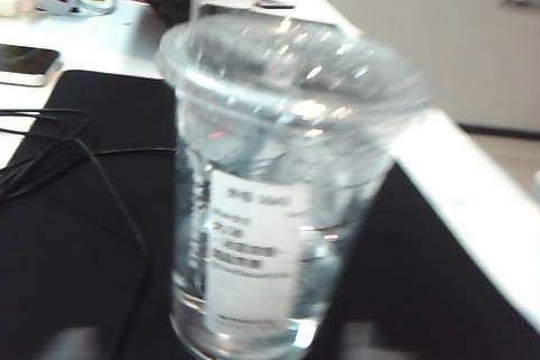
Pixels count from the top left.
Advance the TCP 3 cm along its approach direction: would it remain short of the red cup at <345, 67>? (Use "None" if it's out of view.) None
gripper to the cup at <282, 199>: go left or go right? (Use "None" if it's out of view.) Right
